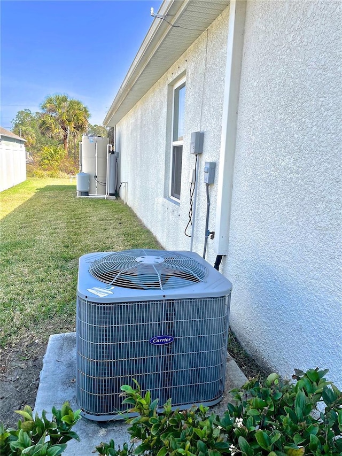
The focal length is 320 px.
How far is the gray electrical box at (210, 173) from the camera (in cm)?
342.2
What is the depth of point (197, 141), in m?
3.814
